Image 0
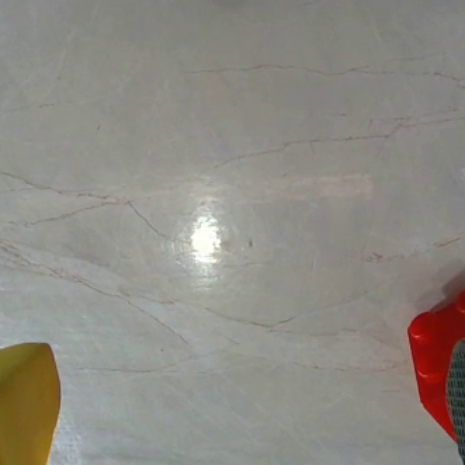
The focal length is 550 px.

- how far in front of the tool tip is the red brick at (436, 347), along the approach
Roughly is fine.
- approx. 2 in
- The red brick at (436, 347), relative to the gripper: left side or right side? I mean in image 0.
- right
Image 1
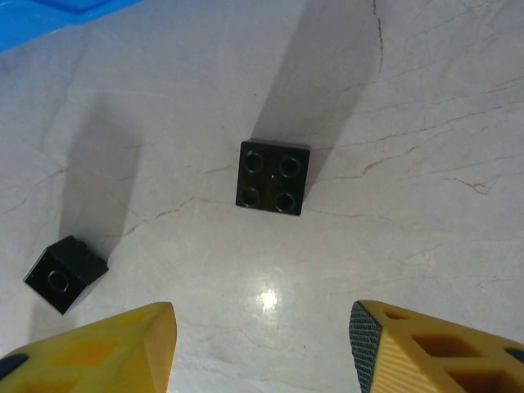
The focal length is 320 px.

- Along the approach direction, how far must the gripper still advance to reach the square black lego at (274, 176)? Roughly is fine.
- approx. 3 in
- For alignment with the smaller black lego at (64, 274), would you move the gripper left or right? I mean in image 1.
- left
